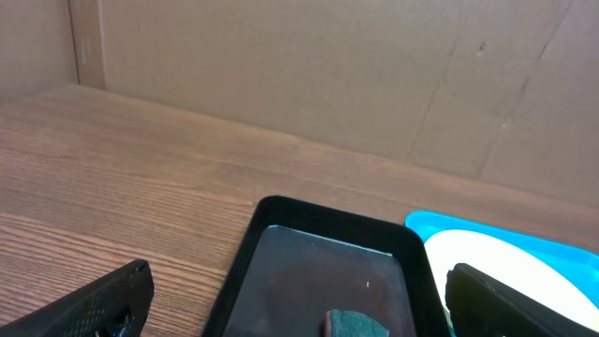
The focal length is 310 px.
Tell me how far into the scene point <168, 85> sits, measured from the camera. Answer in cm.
The z-distance from the camera to point <168, 85> is 62.5 cm.
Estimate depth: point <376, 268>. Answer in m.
From the lens, point <376, 268> is about 0.343 m away.
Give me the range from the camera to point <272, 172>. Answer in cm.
The camera sees point <272, 172> at a depth of 48.7 cm.
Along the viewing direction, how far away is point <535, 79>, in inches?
Along the camera's viewing axis, point <535, 79> is 20.7 in out.
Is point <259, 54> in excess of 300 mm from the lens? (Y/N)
Y.
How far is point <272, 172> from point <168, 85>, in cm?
The distance separating point <272, 172> and point <168, 85> is roughly 32.1 cm.
